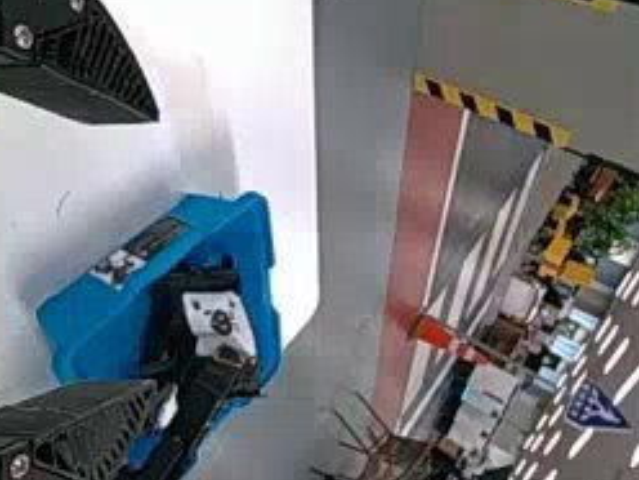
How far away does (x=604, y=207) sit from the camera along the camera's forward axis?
9504mm

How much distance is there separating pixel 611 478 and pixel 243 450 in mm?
4924

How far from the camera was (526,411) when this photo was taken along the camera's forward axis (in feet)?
29.371

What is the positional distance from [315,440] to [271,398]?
1.258m

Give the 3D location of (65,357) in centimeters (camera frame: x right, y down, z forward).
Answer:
(-18.7, 8.7, 41.9)

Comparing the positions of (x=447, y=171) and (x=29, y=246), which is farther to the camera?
(x=447, y=171)

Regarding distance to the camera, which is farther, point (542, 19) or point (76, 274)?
point (542, 19)

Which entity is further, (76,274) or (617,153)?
(617,153)

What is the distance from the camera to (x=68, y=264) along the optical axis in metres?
0.471

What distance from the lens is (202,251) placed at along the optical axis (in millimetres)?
584

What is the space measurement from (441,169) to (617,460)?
4566mm

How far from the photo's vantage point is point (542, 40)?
7.455 feet

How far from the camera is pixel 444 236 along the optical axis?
15.353ft

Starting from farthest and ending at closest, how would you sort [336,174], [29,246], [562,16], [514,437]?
1. [514,437]
2. [336,174]
3. [562,16]
4. [29,246]

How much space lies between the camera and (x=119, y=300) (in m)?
0.441

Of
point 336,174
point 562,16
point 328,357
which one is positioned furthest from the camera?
point 328,357

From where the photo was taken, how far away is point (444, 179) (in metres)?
4.017

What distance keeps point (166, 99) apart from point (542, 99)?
2.282 metres

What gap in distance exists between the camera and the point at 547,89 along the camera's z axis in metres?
2.377

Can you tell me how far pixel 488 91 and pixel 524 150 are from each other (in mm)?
3483

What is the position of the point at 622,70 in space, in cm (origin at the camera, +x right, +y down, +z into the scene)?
(119.3, -66.6, 214.1)

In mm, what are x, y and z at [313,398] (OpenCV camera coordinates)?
(-40, 1072, 3746)

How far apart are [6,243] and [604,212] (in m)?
10.482
